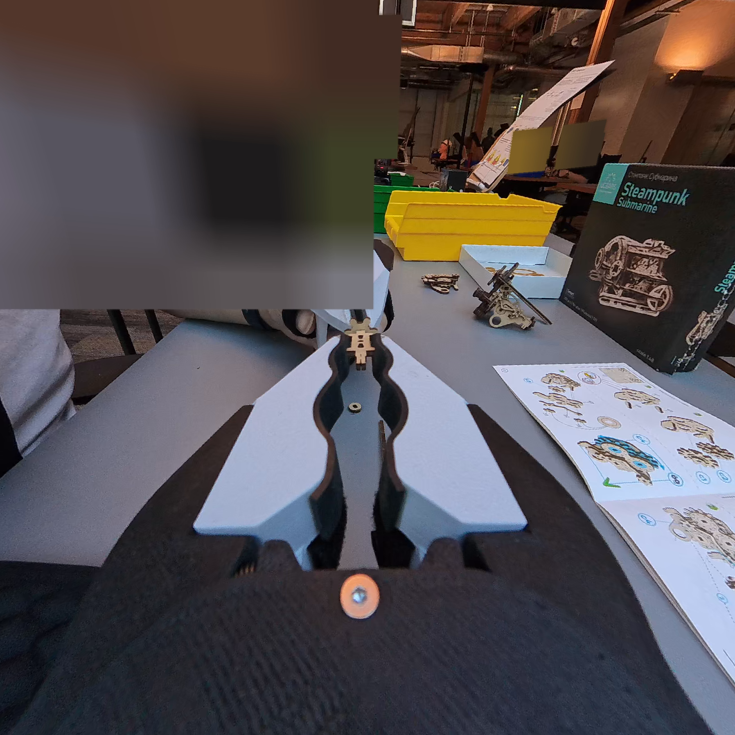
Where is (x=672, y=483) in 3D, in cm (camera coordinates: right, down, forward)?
(19.4, 7.3, 21.1)

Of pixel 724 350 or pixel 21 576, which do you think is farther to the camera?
pixel 724 350

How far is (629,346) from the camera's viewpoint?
0.362 meters

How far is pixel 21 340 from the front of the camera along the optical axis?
0.220 m

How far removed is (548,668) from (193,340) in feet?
1.237

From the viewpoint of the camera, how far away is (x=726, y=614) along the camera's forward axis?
5.97 inches

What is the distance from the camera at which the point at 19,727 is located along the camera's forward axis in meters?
0.042

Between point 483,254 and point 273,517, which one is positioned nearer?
point 273,517

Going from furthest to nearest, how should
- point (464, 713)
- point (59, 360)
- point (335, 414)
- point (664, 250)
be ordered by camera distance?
1. point (664, 250)
2. point (59, 360)
3. point (335, 414)
4. point (464, 713)

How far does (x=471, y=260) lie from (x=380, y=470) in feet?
1.499

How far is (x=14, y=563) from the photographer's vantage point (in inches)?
5.79

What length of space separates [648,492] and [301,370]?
232mm

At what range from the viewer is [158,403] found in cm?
26.4

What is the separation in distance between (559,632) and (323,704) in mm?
33

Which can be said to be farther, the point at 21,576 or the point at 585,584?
the point at 21,576

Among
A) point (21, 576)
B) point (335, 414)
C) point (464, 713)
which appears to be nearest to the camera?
point (464, 713)

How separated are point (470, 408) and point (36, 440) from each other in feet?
0.994

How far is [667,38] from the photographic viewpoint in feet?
15.559

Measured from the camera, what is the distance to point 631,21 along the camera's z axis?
4.964 m

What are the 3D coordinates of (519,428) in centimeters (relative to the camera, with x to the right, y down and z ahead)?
(11.6, 4.7, 25.4)

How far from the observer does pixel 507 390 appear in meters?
0.295

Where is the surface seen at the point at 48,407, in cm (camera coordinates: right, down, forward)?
(-23.9, 3.0, 24.5)

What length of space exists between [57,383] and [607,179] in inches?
23.06
